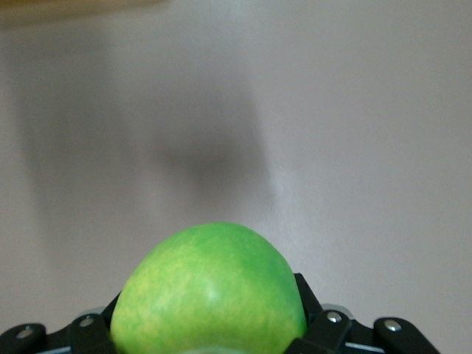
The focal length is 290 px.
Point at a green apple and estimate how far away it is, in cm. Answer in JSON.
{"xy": [214, 290], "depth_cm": 9.6}
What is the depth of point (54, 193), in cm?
33.2
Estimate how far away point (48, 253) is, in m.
0.333
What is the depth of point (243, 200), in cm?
32.7
